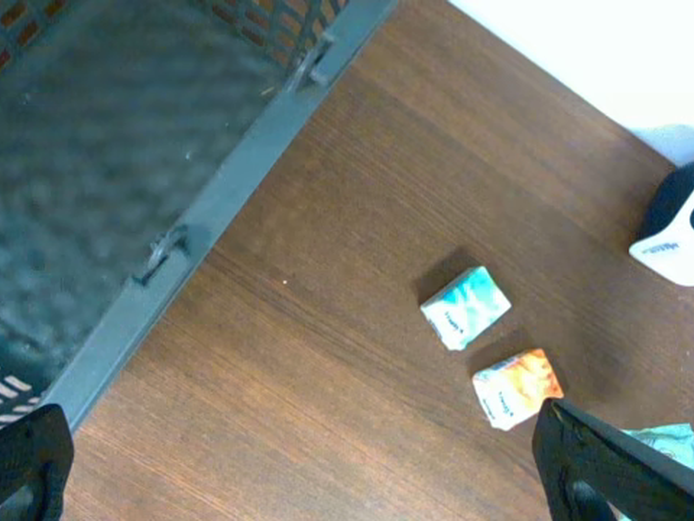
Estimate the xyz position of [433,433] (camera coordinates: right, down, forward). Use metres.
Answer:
(0.084, 0.171, 0.472)

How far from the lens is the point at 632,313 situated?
0.557 metres

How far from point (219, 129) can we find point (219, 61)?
0.232ft

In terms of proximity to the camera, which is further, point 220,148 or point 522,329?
point 522,329

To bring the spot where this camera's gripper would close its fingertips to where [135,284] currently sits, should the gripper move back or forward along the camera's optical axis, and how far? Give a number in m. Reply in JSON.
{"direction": "forward", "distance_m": 0.069}

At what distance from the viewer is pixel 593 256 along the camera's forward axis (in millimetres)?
557

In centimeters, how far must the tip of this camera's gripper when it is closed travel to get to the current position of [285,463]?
37.4

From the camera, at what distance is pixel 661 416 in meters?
0.542

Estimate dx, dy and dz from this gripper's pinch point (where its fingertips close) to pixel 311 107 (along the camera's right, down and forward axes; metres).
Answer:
(-0.006, -0.099, 0.105)

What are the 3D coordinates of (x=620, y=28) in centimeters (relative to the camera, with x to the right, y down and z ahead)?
(28.0, -23.9, 50.3)

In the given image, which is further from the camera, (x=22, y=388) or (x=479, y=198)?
(x=479, y=198)

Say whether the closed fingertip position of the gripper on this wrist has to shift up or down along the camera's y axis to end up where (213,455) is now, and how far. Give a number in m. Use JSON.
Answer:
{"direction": "down", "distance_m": 0.143}

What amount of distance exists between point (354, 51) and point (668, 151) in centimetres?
55.2

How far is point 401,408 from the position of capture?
0.468 meters

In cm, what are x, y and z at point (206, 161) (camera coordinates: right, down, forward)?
(-13.3, -9.3, 43.1)

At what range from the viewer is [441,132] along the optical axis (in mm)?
535

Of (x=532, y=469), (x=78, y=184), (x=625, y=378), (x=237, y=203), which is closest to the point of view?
(x=237, y=203)

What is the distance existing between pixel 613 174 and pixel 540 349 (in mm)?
236

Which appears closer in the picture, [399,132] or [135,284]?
[135,284]

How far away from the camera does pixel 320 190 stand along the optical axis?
0.486 m

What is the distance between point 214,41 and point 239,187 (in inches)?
13.24

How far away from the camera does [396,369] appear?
0.474m

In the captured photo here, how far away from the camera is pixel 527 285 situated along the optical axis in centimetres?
52.8

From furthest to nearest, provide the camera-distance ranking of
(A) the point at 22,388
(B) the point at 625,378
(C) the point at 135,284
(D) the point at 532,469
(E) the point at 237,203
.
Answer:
(B) the point at 625,378 > (D) the point at 532,469 > (A) the point at 22,388 > (E) the point at 237,203 > (C) the point at 135,284

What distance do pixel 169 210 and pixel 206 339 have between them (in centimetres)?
12.4

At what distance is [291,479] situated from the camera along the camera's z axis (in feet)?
1.412

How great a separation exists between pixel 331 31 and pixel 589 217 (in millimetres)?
465
